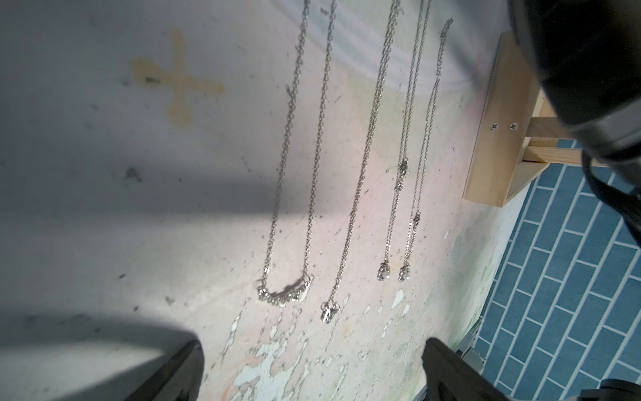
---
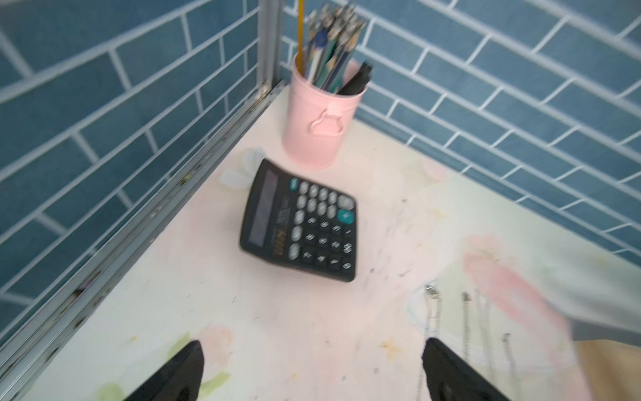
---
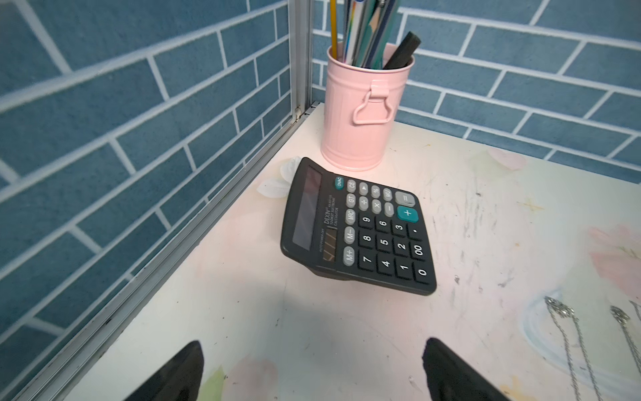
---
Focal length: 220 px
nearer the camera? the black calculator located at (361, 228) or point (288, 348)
point (288, 348)
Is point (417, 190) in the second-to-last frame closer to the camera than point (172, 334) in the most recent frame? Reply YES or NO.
NO.
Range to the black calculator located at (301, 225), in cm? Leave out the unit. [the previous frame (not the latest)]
27.1
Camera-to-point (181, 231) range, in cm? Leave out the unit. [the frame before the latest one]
25.2
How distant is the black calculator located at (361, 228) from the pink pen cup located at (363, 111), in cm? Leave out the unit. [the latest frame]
12.3
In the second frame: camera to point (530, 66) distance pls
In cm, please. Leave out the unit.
28.3
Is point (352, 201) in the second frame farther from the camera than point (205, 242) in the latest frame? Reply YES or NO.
YES.
